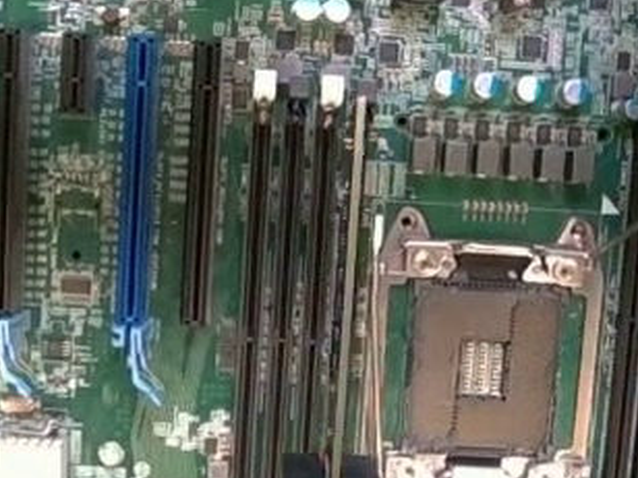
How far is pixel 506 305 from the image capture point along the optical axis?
272mm

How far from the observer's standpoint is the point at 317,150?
25.8 cm

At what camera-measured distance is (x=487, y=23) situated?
266 mm

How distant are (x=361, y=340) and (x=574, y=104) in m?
0.102

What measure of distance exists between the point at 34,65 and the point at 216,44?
0.058 metres

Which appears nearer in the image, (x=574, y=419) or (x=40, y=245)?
(x=40, y=245)

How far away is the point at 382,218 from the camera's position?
267mm

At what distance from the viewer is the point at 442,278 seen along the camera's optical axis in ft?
0.879

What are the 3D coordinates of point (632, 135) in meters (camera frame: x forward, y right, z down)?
(0.273, 0.102, -0.034)

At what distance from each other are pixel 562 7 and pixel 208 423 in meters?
0.178

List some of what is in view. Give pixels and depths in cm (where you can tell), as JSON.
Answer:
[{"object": "ram", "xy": [351, 280]}, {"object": "motherboard", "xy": [73, 222], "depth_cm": 25.8}, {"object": "processor socket", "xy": [487, 363], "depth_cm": 27.3}]

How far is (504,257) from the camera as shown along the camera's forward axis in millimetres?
271

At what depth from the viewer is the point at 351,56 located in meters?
0.263

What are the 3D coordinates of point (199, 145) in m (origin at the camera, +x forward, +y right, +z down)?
(0.254, -0.037, -0.029)

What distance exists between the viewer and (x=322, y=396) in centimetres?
26.7

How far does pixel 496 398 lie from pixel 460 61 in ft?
0.365
